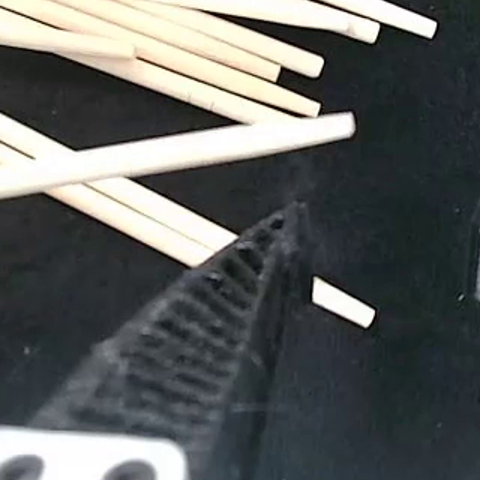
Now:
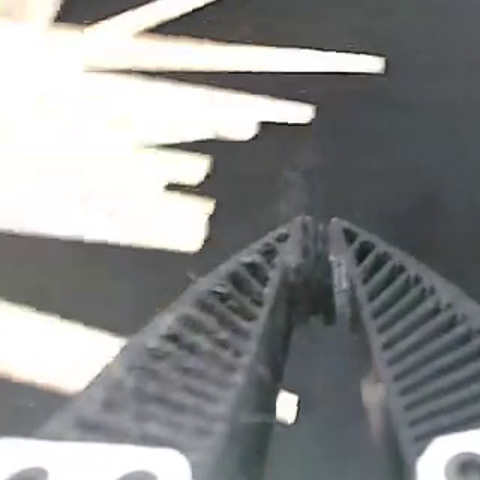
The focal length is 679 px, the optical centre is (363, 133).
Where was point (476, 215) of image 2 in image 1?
out of view
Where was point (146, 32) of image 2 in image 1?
out of view
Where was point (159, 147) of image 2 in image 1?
[278, 31]
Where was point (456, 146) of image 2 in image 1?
out of view
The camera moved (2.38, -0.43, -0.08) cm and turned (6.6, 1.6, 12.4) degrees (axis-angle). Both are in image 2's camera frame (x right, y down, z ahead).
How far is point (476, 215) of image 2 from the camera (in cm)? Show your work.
Match in image 1: out of view, so can't triangulate
Depth by eye ≈ 17.5 cm
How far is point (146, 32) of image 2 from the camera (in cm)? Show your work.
Match in image 1: out of view, so can't triangulate
Depth by eye ≈ 18.5 cm
